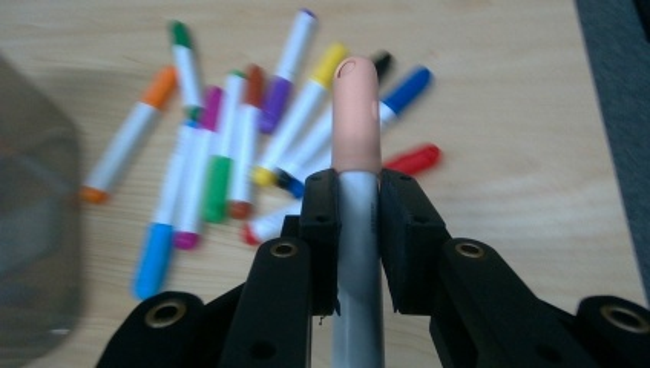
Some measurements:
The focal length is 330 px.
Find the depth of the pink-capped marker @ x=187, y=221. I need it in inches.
approx. 8.6 in
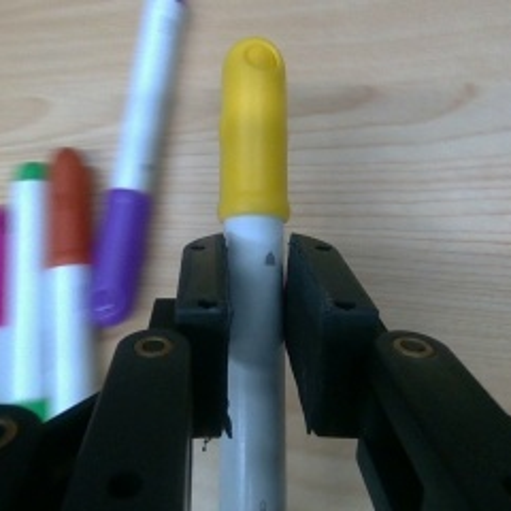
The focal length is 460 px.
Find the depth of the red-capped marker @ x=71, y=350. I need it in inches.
approx. 6.2 in
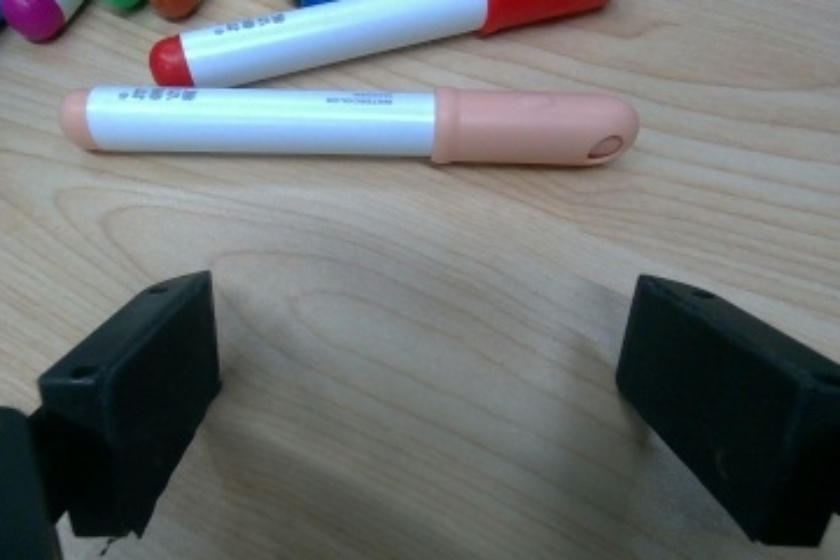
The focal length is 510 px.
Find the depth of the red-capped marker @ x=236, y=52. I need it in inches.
approx. 5.1 in
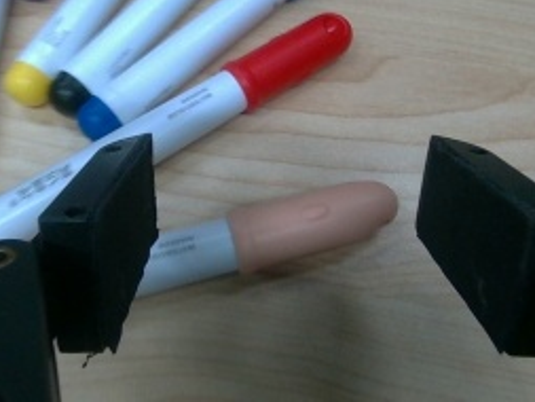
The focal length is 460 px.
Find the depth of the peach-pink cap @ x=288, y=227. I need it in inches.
approx. 4.7 in
